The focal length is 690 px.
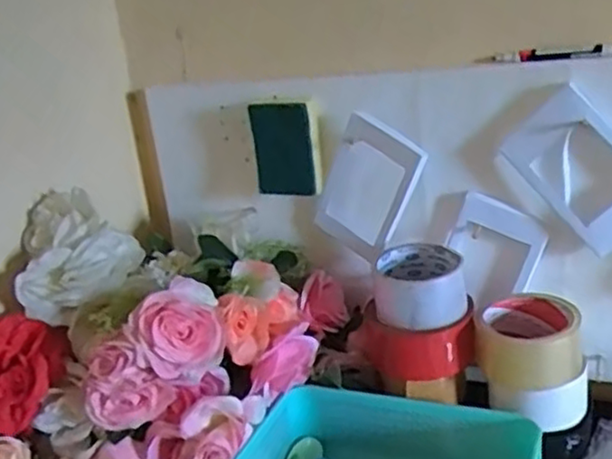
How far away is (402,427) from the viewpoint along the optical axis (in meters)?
0.680

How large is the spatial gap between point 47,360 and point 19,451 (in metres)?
0.087

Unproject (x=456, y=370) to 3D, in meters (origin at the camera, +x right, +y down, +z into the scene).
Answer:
(0.141, 0.133, 0.647)

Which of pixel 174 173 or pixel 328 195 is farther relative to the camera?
pixel 174 173

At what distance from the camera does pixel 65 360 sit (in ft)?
2.250

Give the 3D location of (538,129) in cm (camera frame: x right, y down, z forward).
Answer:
(21.4, -9.2, 63.0)

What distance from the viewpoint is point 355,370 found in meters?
0.685

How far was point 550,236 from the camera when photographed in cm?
66.7

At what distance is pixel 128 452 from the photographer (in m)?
0.645

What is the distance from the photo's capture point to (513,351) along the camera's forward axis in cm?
60.7

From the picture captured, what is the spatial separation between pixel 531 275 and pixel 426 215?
0.122m

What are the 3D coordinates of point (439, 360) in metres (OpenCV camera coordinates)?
(0.124, 0.121, 0.638)

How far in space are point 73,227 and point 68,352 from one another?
0.124 metres

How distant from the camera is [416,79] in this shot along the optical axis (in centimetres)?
66.7

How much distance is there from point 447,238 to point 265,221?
0.221 m

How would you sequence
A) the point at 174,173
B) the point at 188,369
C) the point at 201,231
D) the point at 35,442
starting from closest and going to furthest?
the point at 188,369, the point at 35,442, the point at 201,231, the point at 174,173

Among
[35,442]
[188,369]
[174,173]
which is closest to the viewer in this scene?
[188,369]

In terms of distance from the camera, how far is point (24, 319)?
678mm

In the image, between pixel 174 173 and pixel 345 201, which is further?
pixel 174 173

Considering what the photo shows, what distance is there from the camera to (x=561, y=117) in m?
0.617

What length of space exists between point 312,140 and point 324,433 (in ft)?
0.991

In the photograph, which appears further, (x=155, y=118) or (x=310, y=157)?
(x=155, y=118)

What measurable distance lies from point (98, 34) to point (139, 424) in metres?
0.469
